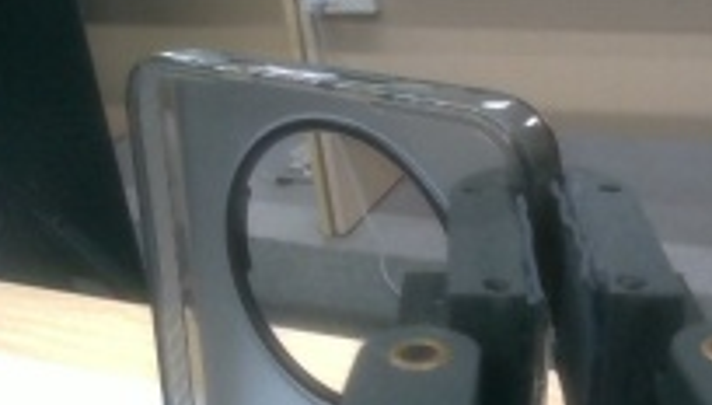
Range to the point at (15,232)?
166.2 centimeters
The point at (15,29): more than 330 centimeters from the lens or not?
No
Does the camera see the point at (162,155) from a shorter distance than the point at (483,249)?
No
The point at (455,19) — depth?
161.4 centimeters
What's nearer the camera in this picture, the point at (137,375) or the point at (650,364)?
The point at (650,364)
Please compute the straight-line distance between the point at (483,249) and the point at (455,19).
159.1 centimeters
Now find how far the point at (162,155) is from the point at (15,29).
141.6 centimeters
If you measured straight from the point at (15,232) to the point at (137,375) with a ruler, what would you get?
124.3 centimeters
